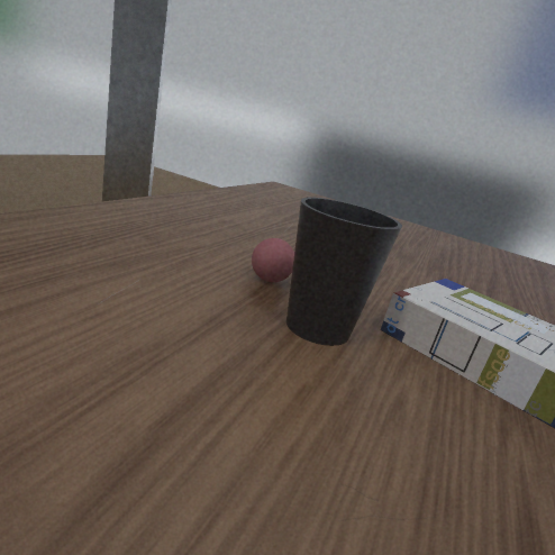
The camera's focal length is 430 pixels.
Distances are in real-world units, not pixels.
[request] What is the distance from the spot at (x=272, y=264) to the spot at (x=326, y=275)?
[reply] 97 mm.
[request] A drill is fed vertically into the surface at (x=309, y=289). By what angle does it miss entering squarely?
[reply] 83 deg.
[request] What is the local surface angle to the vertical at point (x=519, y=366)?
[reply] 0 deg.
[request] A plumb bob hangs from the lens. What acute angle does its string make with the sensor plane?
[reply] 21 deg.
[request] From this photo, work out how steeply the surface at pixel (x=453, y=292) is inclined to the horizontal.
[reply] 0 deg.
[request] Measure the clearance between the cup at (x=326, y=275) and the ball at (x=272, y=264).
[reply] 40 mm.
